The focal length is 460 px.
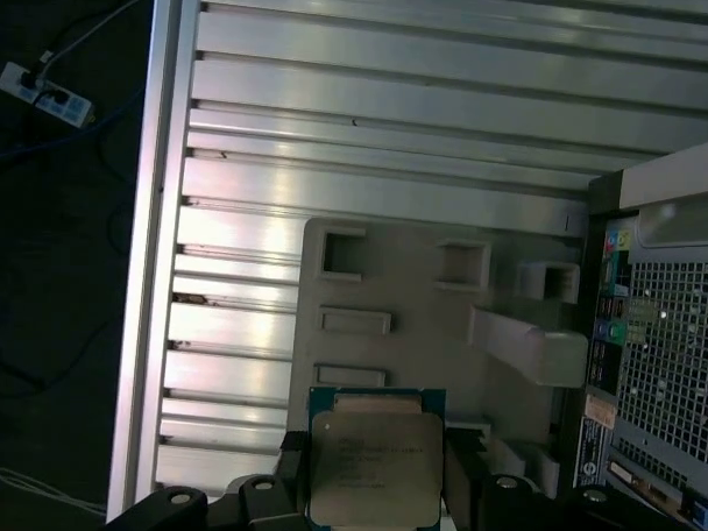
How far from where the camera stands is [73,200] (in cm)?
113.4

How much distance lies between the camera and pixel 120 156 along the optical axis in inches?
44.98

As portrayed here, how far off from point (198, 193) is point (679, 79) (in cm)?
40.9

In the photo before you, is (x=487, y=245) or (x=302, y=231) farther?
(x=302, y=231)

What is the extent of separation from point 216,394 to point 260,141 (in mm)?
210

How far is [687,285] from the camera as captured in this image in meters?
0.277

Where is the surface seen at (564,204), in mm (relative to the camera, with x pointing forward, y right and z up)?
(384, 174, 51)

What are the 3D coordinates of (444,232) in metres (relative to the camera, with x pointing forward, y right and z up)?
(0.374, 0.073, 0.027)

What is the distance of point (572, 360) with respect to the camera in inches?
9.37

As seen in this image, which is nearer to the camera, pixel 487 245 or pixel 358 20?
pixel 487 245

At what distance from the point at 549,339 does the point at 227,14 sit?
13.46 inches

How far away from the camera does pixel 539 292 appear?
0.344 m

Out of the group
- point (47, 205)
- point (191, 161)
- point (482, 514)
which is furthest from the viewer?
point (47, 205)

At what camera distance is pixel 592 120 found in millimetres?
384

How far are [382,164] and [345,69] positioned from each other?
0.272 ft

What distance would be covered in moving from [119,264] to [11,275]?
273 millimetres

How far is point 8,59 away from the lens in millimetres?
1134

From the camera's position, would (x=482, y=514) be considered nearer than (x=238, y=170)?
Yes

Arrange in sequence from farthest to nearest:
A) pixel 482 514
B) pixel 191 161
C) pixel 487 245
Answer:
pixel 191 161, pixel 487 245, pixel 482 514

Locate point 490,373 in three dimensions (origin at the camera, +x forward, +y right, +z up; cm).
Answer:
(37.7, 11.2, -8.8)

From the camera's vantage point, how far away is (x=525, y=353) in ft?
0.831

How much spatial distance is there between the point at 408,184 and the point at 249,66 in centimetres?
16.0

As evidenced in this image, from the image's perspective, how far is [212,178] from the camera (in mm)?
372
